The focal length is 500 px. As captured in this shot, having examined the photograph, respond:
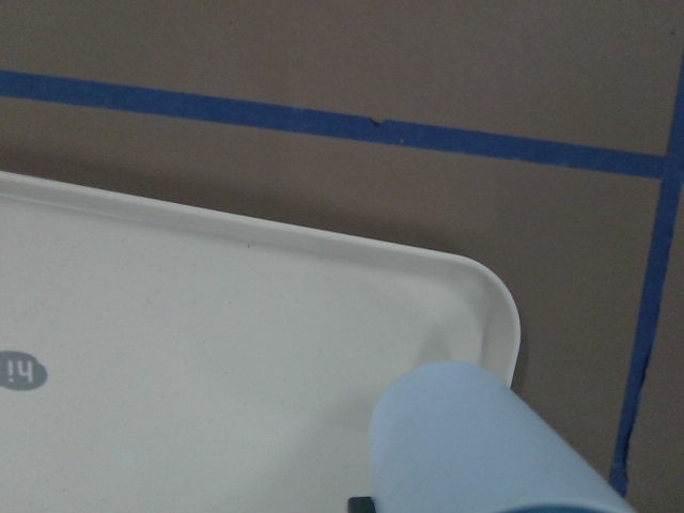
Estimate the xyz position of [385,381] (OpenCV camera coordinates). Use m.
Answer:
(0.018, 0.052, 0.212)

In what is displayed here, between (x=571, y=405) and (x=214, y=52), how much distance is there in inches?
8.49

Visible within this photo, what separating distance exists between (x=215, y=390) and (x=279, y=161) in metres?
0.10

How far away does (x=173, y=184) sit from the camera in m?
0.20

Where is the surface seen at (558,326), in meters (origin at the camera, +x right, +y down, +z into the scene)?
(0.096, 0.030, 0.221)

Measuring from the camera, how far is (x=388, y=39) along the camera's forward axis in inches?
7.93

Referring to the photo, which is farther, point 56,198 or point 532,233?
point 532,233

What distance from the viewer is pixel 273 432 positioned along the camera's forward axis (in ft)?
0.69

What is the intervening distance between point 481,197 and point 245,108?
105 mm

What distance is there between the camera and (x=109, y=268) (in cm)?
19.8

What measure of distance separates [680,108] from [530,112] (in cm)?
6.8

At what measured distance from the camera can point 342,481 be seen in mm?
216

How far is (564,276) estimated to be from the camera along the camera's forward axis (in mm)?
218

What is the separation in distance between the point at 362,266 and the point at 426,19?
104mm

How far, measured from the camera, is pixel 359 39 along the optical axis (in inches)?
7.89

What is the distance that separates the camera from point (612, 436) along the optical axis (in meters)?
0.23

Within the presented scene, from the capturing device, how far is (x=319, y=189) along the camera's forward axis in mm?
205

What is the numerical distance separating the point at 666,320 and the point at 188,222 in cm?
21.4

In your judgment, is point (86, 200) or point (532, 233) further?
point (532, 233)

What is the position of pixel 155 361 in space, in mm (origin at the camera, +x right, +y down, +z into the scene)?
(-77, 42, 204)
